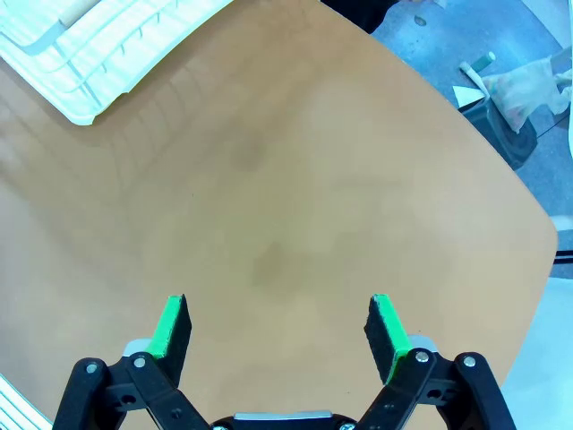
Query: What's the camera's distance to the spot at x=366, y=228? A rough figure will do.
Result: 13 inches
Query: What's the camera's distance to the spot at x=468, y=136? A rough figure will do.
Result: 14 inches
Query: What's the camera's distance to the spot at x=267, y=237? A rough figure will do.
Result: 12 inches
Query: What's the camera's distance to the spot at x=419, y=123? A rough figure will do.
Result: 14 inches
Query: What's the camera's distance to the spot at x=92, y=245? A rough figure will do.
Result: 11 inches
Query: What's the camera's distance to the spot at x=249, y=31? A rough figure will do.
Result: 13 inches
